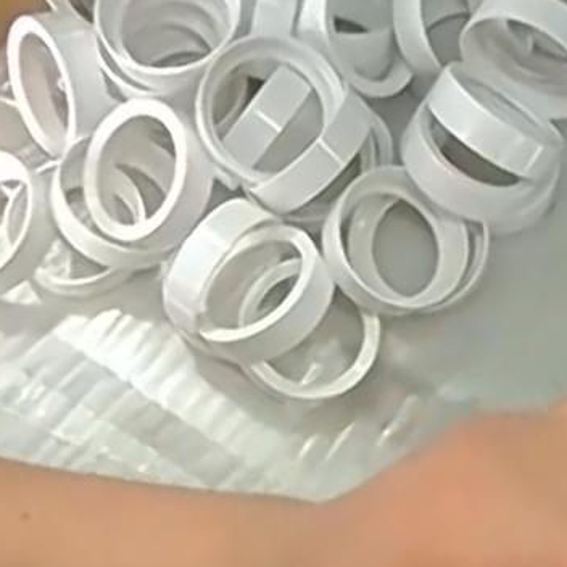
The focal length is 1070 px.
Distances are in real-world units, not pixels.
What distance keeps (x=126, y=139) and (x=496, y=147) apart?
14.2cm

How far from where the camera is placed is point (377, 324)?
15.92 inches

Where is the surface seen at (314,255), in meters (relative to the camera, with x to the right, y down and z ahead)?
(0.012, -0.010, 0.391)

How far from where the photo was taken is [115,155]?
434 mm

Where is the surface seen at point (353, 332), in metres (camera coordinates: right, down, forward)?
(0.028, 0.019, 0.417)

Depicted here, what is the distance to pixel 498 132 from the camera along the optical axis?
0.397 m

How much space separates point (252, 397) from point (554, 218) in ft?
0.460

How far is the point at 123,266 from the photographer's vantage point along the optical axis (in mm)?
426

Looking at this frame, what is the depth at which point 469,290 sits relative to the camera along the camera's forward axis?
41.4 centimetres

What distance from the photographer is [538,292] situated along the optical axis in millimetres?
415

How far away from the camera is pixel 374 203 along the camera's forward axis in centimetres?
42.1

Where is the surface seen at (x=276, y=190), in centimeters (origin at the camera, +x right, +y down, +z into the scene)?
(-0.2, -3.3, 39.1)

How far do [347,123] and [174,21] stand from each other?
106 mm

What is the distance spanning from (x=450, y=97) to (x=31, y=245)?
166mm

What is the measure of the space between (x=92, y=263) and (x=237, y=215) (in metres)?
0.072

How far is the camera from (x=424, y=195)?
1.326 feet

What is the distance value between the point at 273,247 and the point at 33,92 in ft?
0.387

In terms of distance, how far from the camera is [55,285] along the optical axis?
435 millimetres
